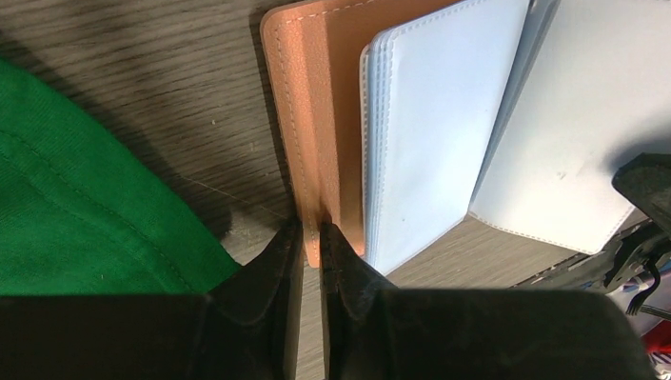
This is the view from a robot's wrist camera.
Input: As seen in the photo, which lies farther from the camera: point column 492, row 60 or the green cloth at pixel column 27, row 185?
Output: The farther one is point column 492, row 60.
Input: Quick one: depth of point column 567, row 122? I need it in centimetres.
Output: That's 13.3 cm.
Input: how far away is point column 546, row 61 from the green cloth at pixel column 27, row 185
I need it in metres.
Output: approx 0.140 m
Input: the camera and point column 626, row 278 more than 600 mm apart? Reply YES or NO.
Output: NO
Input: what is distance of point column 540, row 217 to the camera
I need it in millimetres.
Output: That's 161 mm.
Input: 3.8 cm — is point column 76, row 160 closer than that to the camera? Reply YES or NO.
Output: NO
